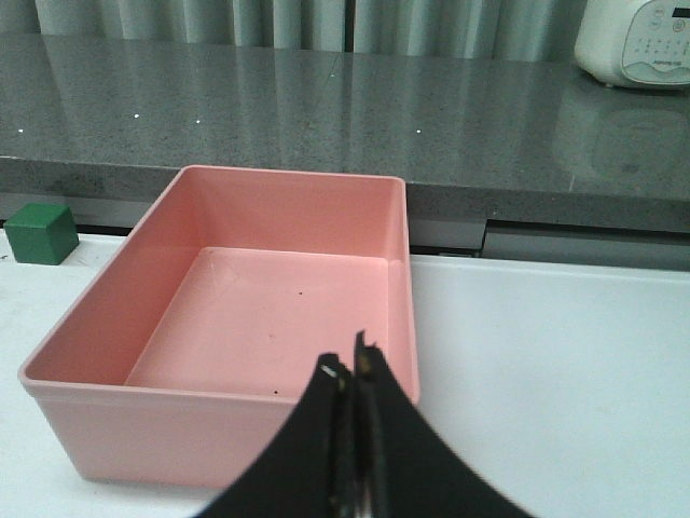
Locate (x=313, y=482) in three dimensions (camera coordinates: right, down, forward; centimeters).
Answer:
(-0.4, 3.0, 6.9)

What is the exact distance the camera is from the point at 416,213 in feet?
1.981

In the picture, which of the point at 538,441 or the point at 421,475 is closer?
the point at 421,475

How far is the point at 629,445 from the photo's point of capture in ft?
1.342

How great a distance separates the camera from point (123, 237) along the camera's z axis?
634 millimetres

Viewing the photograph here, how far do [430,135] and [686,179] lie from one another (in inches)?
11.82

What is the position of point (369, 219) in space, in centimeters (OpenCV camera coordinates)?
(3.1, -3.0, 58.5)

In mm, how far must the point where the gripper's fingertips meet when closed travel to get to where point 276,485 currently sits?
49

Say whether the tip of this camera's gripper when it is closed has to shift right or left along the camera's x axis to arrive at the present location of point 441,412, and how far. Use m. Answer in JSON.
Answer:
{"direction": "right", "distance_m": 0.078}

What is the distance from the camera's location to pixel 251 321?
0.511 m

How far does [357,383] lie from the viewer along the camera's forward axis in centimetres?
9.8

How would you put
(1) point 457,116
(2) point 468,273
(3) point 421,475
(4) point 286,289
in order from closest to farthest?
(3) point 421,475
(4) point 286,289
(2) point 468,273
(1) point 457,116

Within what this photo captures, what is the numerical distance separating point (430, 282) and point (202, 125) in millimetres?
367

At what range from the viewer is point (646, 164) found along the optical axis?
0.646 m

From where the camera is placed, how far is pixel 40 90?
2.639 feet

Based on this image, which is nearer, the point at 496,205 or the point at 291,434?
the point at 291,434

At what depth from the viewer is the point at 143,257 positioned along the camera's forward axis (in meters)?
0.470

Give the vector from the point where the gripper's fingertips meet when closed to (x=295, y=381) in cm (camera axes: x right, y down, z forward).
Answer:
(-4.1, 8.2, 33.2)

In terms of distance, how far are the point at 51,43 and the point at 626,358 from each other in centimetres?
113.7

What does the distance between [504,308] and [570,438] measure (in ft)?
0.520

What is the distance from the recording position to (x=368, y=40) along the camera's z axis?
1.094 m

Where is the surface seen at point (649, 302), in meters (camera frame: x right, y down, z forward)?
(0.322, 0.059, 0.560)

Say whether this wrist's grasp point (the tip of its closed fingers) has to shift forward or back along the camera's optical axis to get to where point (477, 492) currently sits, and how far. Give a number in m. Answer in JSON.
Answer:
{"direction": "back", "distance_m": 0.051}

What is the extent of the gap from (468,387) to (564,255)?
25.6 cm

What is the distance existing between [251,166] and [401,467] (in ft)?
1.819

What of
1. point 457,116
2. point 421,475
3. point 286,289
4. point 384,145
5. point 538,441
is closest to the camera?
point 421,475

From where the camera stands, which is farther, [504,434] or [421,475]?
[504,434]
